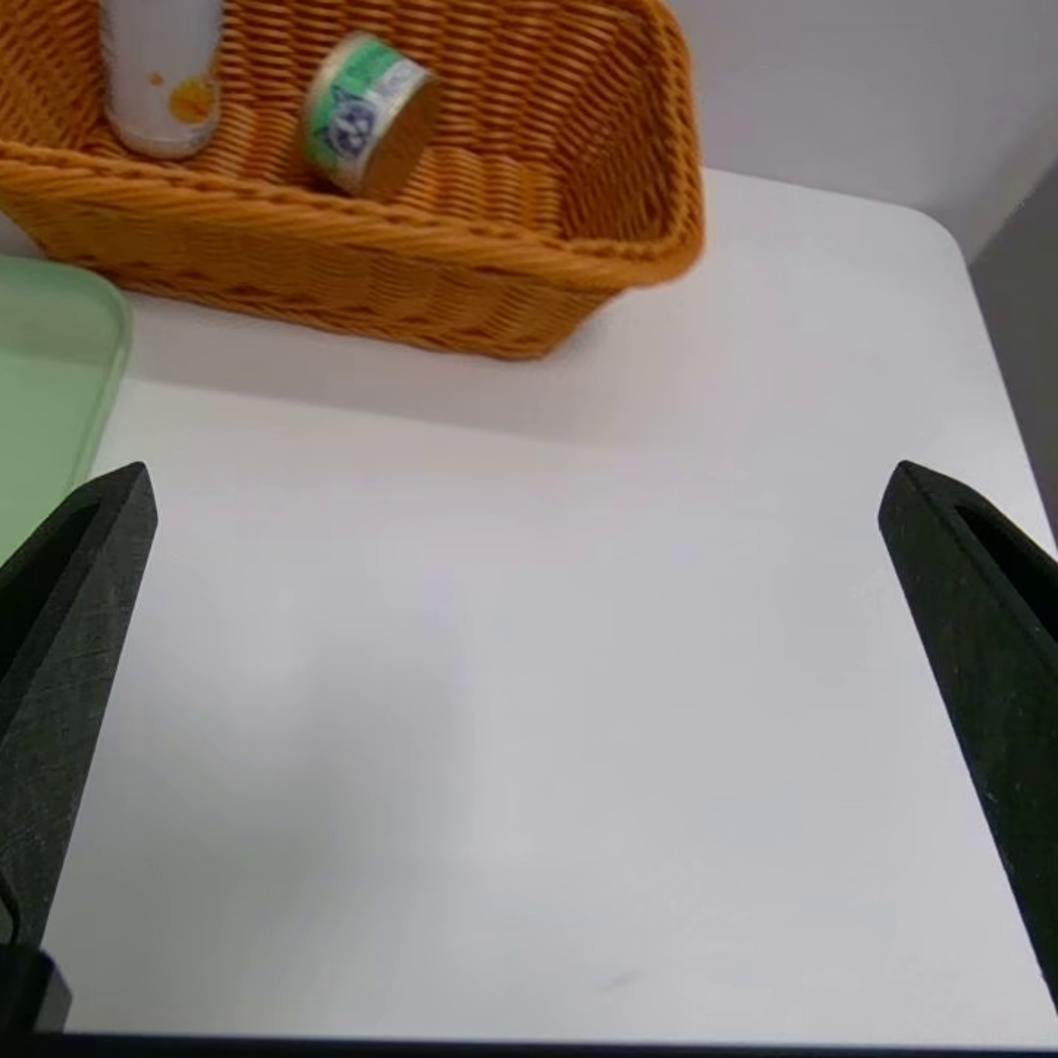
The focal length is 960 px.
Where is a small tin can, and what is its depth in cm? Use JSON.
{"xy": [375, 93], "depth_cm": 39.2}
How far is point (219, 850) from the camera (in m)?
0.291
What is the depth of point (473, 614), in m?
0.348
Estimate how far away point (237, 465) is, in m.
0.366
